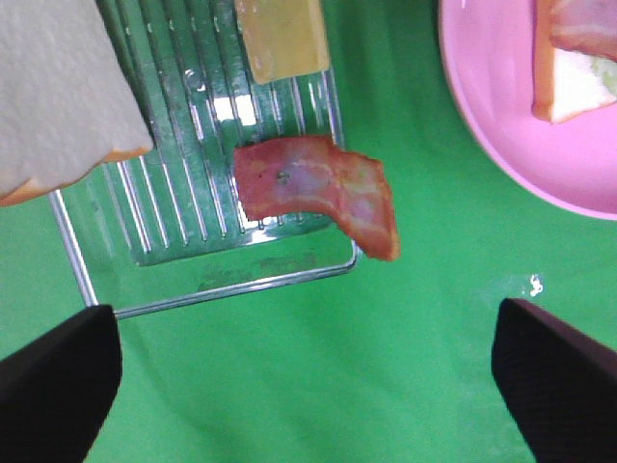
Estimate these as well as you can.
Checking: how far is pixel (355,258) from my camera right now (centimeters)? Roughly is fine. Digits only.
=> 23
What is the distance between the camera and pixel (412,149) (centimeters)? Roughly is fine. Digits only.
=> 26
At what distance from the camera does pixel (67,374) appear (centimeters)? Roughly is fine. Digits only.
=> 10
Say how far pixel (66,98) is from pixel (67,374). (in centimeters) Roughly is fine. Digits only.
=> 13
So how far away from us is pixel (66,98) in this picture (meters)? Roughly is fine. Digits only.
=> 0.19
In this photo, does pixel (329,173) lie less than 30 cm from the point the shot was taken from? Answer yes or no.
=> Yes
